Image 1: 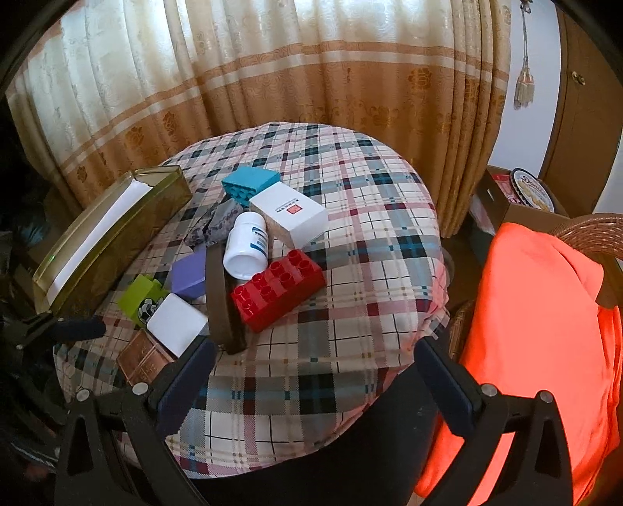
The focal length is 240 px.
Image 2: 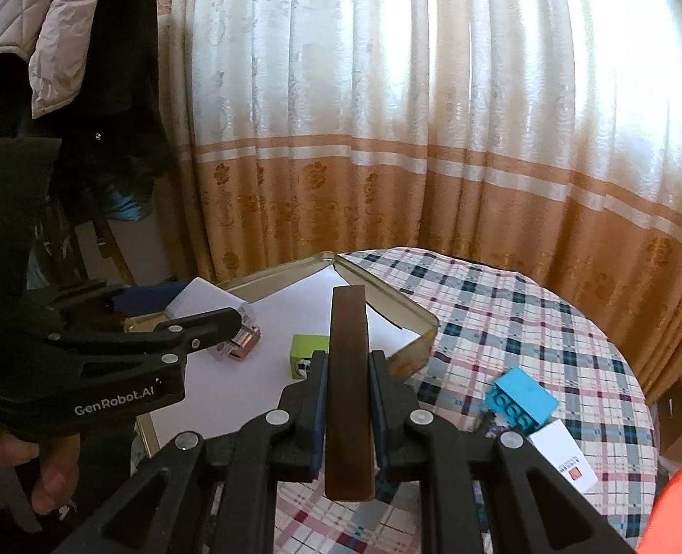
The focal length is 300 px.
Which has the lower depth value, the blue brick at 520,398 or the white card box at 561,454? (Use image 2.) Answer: white card box
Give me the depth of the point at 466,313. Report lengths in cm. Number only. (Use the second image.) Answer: 37.1
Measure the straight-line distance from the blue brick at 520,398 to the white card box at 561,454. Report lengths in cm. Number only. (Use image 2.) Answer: 6.8
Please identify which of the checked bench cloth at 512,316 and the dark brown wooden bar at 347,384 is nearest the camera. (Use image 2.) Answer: dark brown wooden bar
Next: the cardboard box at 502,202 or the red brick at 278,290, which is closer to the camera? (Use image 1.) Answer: red brick
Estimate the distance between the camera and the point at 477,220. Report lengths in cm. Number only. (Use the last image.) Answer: 60.0
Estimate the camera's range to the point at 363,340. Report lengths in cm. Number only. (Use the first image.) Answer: 14.1
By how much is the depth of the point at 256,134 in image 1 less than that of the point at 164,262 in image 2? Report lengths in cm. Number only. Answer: 94.2
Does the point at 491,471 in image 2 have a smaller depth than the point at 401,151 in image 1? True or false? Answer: True.
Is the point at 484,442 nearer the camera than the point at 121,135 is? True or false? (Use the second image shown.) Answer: True.
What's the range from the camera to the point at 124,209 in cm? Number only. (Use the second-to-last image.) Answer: 31.1
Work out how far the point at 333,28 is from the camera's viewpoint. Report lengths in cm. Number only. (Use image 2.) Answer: 57.5
